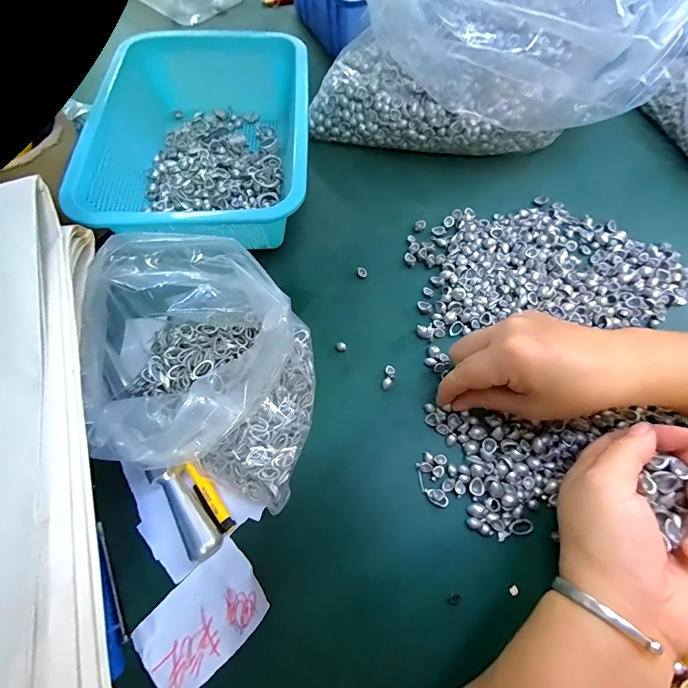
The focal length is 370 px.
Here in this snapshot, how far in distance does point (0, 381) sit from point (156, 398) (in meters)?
0.092

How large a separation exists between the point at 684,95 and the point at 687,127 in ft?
0.133

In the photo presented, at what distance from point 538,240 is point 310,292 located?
0.738 ft

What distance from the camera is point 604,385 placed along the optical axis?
0.713ft

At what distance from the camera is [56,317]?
0.193m

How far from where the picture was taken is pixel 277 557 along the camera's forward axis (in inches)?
9.84

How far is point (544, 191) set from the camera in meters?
0.390

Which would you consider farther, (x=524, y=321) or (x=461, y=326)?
(x=461, y=326)

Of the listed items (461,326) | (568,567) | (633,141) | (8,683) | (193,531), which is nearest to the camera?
(8,683)

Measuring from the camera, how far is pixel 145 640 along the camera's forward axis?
0.224 metres

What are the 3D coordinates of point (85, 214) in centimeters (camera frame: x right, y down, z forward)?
(-20.0, -10.0, 28.3)

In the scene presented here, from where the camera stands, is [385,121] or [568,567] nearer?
[568,567]

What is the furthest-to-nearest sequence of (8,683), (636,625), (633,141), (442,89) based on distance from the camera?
(633,141)
(442,89)
(636,625)
(8,683)

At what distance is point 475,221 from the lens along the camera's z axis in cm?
37.3

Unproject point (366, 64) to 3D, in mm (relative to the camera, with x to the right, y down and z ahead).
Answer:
(24, -300, 392)

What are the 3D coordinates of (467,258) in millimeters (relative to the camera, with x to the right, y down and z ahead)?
(119, -82, 351)

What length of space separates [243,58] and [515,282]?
387 millimetres

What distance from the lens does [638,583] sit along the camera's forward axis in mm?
171

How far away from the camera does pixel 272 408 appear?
0.272 meters

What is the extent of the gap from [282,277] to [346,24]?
1.128 ft

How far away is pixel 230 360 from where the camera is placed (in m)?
0.268

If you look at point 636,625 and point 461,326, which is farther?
point 461,326

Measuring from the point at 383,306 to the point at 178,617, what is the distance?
0.891ft
